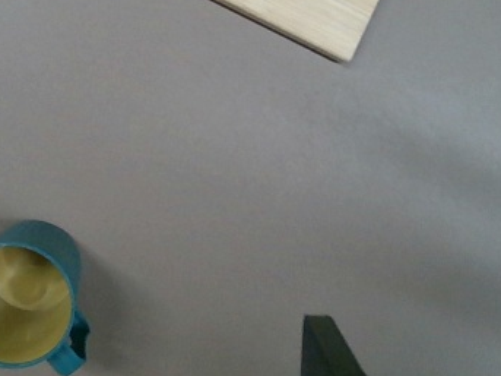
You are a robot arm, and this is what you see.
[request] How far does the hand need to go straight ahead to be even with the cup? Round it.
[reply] 11 inches.
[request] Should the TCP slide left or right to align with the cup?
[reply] Left.
